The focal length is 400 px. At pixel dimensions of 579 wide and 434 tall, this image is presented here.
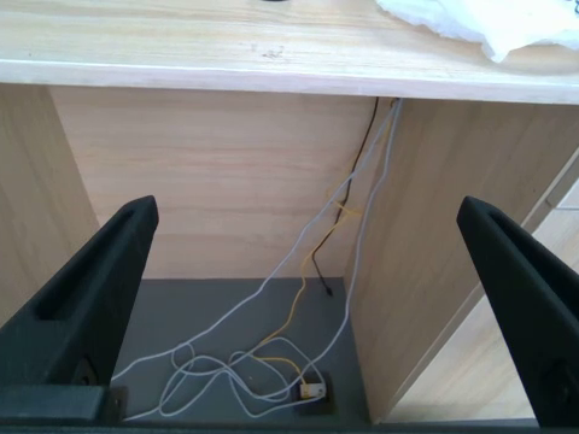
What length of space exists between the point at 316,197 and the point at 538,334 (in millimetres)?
987

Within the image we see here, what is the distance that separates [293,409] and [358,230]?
1.690 ft

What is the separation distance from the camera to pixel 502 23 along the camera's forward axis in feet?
1.135

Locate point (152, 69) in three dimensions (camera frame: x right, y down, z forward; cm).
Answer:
(-10.5, -11.4, 31.0)

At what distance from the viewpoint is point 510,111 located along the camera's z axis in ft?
1.762

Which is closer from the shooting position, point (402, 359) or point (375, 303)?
point (402, 359)

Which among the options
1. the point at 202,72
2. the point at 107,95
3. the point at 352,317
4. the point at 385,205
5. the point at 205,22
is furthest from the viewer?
the point at 352,317

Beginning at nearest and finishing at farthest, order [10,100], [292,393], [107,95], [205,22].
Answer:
[205,22] < [10,100] < [107,95] < [292,393]

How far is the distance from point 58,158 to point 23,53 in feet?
2.033

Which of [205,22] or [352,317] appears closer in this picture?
[205,22]

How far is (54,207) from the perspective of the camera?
0.849 meters

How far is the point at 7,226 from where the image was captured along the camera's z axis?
684 mm

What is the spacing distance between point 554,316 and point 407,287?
0.793 meters

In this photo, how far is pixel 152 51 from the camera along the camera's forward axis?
1.088 ft

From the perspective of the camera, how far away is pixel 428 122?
2.473 ft

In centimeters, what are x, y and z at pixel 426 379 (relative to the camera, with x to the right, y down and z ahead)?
(27.2, 32.3, 79.9)

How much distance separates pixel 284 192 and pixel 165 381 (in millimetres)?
604

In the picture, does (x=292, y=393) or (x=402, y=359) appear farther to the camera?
(x=292, y=393)

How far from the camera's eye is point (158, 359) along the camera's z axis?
1117mm

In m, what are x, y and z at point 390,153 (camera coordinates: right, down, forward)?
(0.231, -0.144, 0.929)

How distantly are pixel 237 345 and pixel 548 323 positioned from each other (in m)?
1.145

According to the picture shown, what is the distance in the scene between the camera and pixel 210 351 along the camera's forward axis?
3.756ft

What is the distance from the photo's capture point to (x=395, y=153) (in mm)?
906
